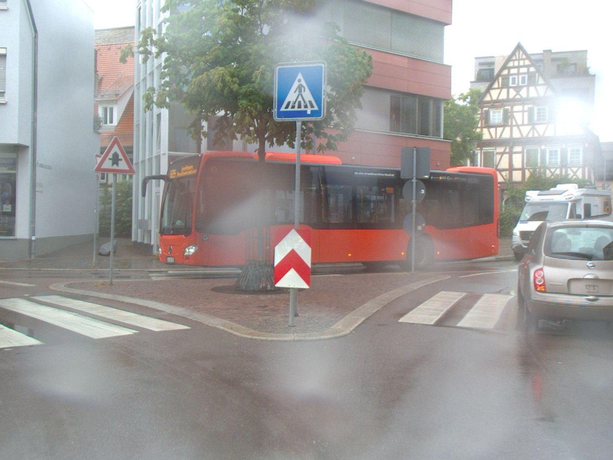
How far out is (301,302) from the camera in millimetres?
11407

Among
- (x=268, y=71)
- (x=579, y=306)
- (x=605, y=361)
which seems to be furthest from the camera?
(x=268, y=71)

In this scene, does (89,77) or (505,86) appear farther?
(505,86)

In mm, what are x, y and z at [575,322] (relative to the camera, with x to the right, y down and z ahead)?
(3855, 1273, 9755)

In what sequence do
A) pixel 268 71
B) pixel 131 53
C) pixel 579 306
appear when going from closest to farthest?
pixel 579 306
pixel 268 71
pixel 131 53

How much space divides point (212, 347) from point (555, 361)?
151 inches

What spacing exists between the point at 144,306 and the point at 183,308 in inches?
41.5

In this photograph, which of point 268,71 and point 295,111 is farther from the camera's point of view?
point 268,71

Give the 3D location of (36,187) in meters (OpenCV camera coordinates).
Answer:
(-8.66, -1.29, 21.97)

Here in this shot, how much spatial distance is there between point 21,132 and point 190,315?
13.5 m

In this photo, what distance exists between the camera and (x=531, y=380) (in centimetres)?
881

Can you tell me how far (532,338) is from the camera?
28.5 feet

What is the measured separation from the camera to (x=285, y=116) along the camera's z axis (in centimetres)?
1002

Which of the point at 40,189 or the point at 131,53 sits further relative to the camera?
the point at 40,189

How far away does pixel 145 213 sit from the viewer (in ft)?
86.0

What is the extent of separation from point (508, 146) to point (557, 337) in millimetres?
43567

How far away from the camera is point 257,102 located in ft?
40.2

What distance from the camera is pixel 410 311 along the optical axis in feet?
34.8

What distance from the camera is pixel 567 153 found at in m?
47.8

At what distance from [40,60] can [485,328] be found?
1851 centimetres

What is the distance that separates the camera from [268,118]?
12135 mm

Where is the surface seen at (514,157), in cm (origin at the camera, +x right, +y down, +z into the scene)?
(1530, -507, 4983)

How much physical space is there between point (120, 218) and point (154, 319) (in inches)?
911
